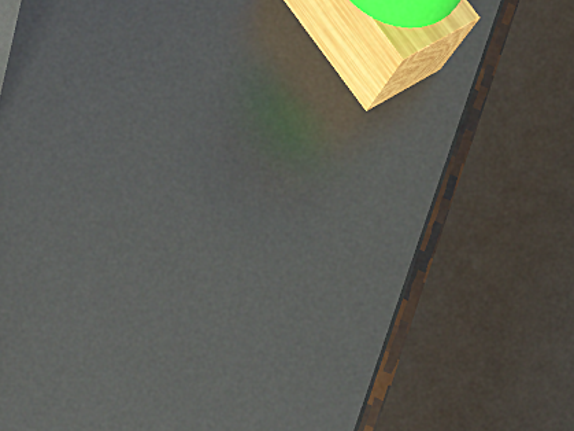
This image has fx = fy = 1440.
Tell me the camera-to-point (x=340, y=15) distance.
Depth: 54.5 centimetres.
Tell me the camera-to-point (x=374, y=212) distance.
Depth: 54.5 centimetres.
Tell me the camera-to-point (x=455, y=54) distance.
Depth: 58.5 centimetres.
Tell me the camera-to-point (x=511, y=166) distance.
Depth: 123.1 centimetres.
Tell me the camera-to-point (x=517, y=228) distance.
Depth: 112.7 centimetres.
